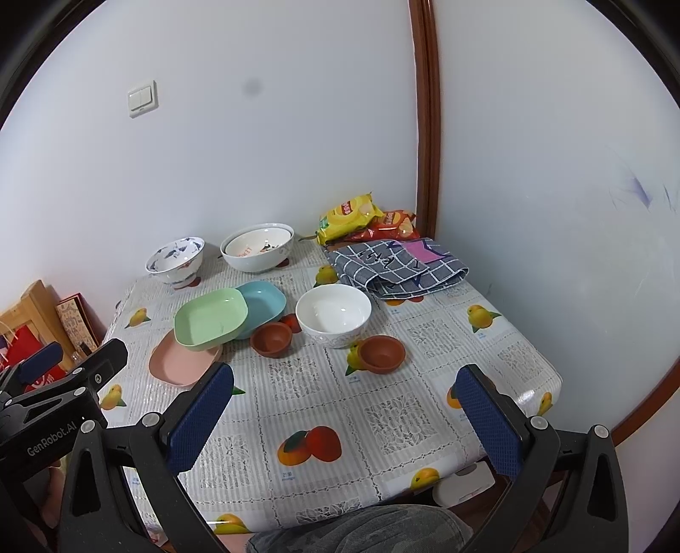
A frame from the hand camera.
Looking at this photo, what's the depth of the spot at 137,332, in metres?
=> Approximately 0.454 m.
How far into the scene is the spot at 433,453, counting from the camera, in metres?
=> Approximately 0.271 m.
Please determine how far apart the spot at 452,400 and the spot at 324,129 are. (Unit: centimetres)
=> Approximately 69.9 cm.
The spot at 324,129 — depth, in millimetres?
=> Approximately 620 mm.
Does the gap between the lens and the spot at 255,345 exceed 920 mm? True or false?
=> False.
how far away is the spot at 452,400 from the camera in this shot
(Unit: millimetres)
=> Approximately 330 mm.
